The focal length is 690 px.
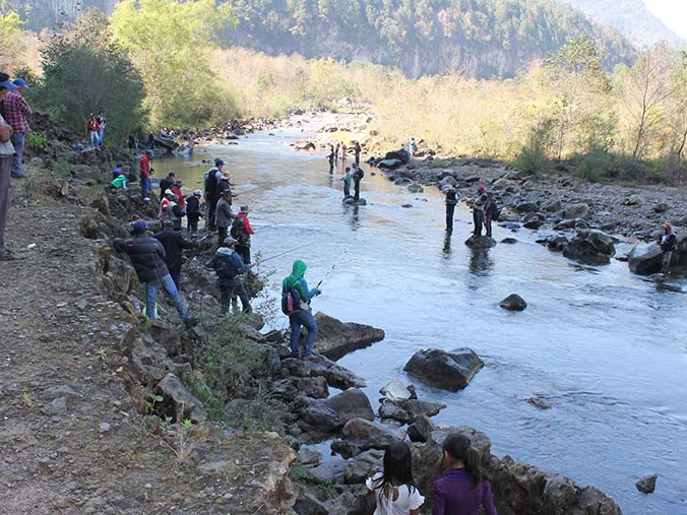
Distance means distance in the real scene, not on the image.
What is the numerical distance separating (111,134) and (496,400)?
29423mm

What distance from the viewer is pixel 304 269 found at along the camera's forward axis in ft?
35.6

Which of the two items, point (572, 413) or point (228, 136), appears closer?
point (572, 413)

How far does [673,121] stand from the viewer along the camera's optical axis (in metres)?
38.5

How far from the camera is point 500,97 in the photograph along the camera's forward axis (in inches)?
1988

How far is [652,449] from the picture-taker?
9.39m

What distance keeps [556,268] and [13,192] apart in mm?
14034

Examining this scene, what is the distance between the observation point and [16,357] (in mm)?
6190

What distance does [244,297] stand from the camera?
12346 millimetres

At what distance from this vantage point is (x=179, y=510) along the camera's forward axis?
456 centimetres

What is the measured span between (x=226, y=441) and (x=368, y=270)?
12.9 meters

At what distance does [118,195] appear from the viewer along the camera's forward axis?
19.1 m

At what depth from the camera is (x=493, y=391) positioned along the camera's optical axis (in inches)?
432

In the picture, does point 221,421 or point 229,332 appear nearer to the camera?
point 221,421

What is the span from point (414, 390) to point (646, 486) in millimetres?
3576

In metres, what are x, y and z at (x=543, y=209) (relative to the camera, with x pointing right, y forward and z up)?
(8.36, 28.68, 2.00)

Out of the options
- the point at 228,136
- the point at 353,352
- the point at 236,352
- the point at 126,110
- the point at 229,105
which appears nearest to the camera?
the point at 236,352

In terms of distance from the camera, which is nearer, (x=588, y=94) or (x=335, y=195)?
(x=335, y=195)

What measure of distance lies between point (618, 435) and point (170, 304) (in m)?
7.27

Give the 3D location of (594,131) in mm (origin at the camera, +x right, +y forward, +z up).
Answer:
(14498, 39592, 7293)

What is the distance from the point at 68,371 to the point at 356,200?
22166 millimetres

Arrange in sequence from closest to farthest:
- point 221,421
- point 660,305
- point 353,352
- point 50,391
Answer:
point 50,391 → point 221,421 → point 353,352 → point 660,305

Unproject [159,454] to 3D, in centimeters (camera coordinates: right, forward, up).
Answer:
(-137, 515, -147)
